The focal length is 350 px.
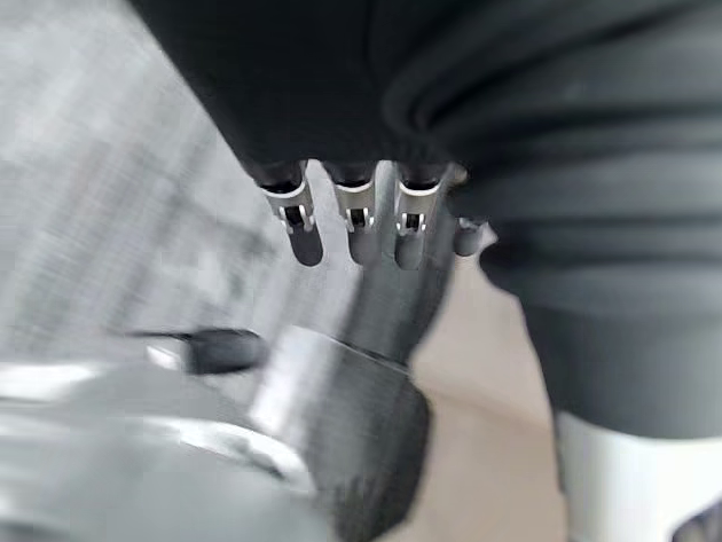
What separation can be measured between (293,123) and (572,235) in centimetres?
6.1

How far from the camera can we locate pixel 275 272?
1.793 ft

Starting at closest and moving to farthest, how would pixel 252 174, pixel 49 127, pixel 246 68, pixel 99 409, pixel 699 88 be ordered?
pixel 699 88
pixel 246 68
pixel 252 174
pixel 99 409
pixel 49 127

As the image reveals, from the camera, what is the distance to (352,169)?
0.13m

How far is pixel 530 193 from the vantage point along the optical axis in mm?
54

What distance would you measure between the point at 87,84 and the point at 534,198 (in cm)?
62.8

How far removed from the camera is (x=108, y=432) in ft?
0.47

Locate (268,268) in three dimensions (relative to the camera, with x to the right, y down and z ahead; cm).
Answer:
(-14.3, -0.3, 54.3)

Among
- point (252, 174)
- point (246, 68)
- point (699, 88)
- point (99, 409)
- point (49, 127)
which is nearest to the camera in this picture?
point (699, 88)

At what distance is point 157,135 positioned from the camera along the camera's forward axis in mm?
505

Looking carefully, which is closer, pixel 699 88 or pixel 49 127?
pixel 699 88

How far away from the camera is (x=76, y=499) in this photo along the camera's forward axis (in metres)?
0.12

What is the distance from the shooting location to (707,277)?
0.05 metres

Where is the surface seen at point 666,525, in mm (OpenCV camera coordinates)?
(61, 51, 65)

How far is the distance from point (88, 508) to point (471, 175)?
166 millimetres

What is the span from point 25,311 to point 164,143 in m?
0.27

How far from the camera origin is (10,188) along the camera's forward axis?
440 mm

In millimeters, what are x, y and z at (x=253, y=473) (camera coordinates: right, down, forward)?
(-46, 88, 149)

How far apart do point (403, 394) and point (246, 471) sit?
0.49 metres

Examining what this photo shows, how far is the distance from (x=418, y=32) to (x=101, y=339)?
544 millimetres

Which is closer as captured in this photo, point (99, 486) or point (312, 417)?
point (99, 486)

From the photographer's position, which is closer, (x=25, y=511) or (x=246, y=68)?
(x=246, y=68)

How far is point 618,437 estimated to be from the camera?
0.06m
